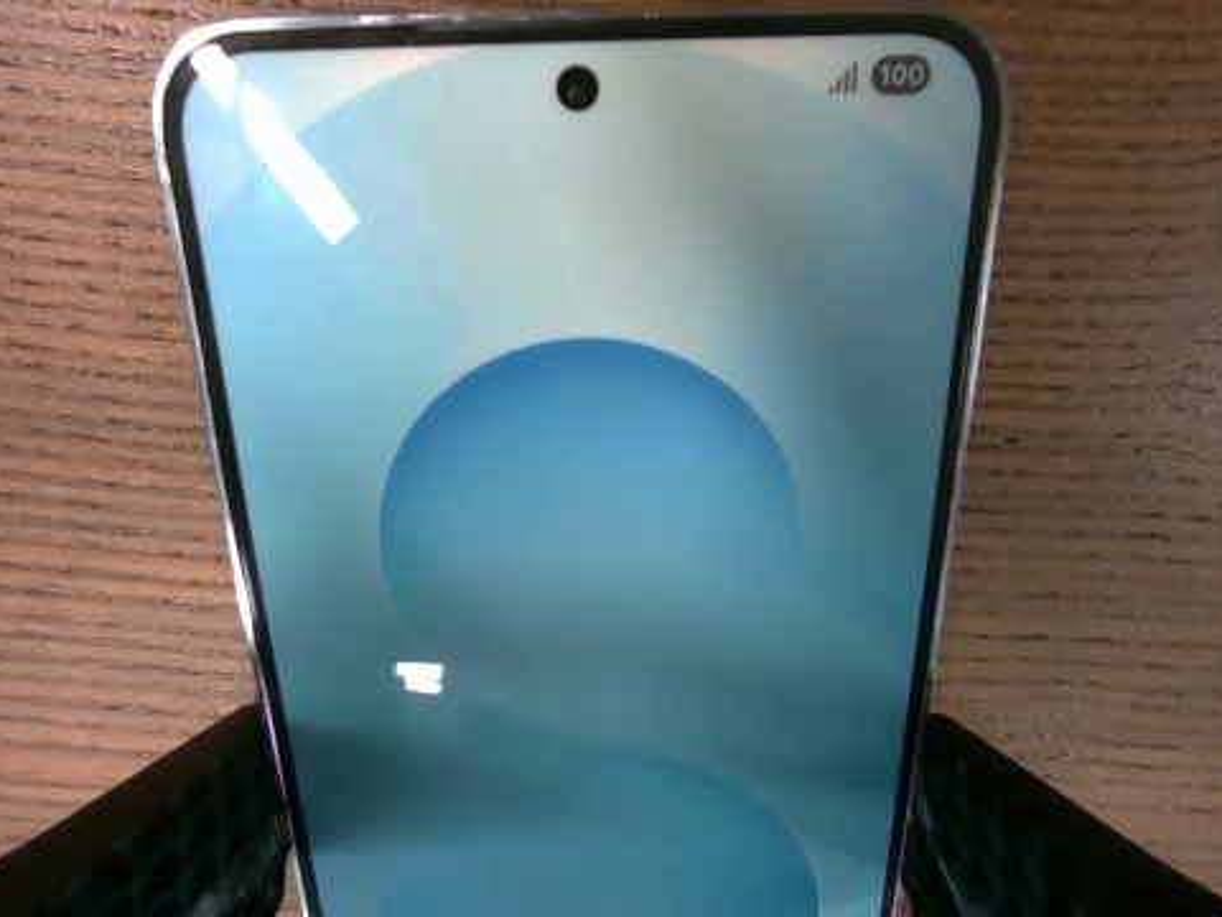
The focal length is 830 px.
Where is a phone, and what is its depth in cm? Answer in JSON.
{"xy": [586, 243], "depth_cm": 7.1}
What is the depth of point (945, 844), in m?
0.085
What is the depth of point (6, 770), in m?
0.099
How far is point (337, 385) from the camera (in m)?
0.074
